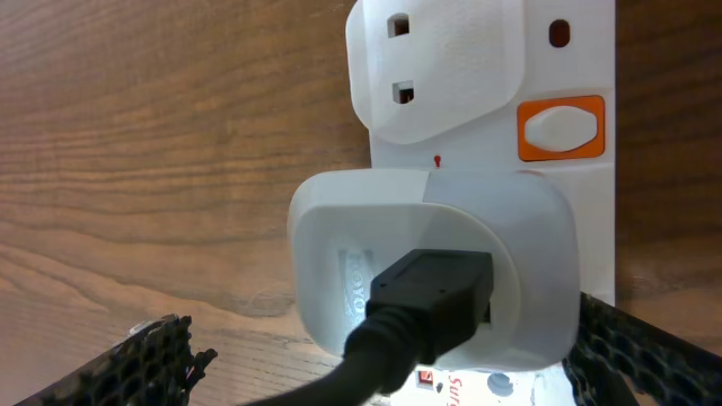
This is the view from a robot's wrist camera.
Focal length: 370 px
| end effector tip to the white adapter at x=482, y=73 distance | 7 cm |
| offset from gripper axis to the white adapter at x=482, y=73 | 3 cm right, then 6 cm up |
